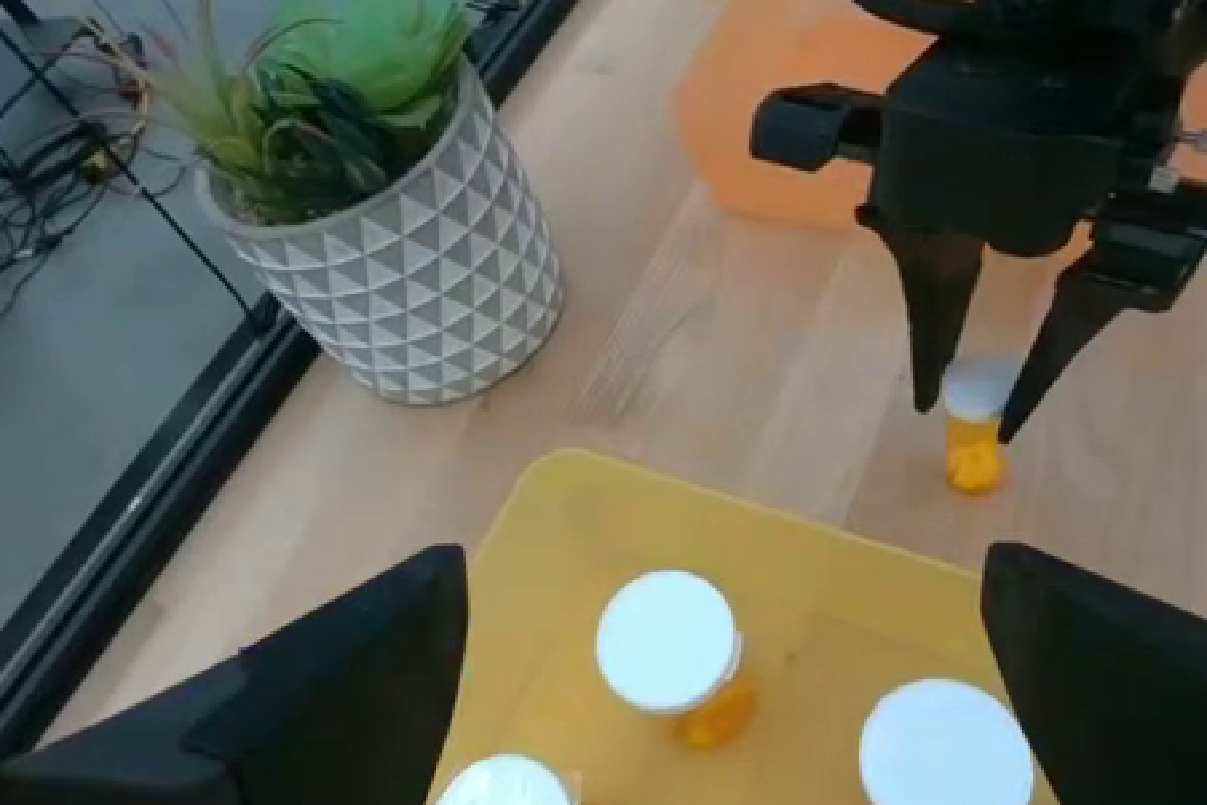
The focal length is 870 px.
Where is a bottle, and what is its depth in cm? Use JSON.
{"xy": [665, 627], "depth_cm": 27.0}
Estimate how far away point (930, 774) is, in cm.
22.9
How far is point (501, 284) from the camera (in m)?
0.397
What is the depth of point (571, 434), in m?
0.407
